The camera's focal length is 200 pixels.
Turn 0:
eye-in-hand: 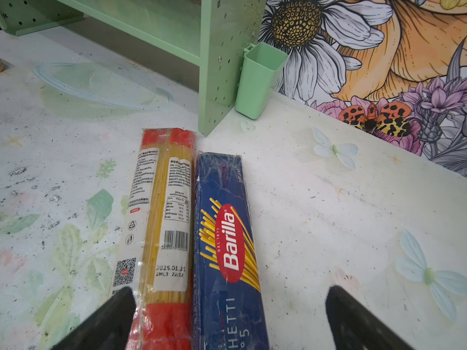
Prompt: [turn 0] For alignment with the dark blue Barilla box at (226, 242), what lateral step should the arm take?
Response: 0.002 metres left

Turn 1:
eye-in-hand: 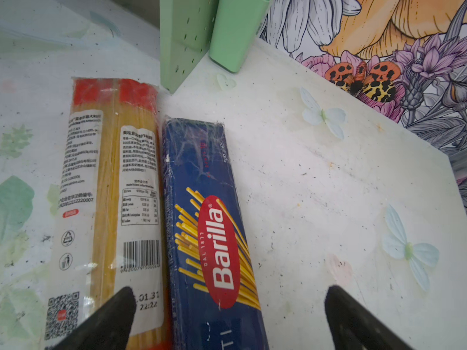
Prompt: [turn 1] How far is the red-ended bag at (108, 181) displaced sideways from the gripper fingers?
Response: 0.100 metres left

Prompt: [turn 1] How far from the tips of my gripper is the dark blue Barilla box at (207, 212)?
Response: 0.083 metres

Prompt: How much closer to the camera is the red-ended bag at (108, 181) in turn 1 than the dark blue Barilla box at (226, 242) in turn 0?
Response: 0.051 metres

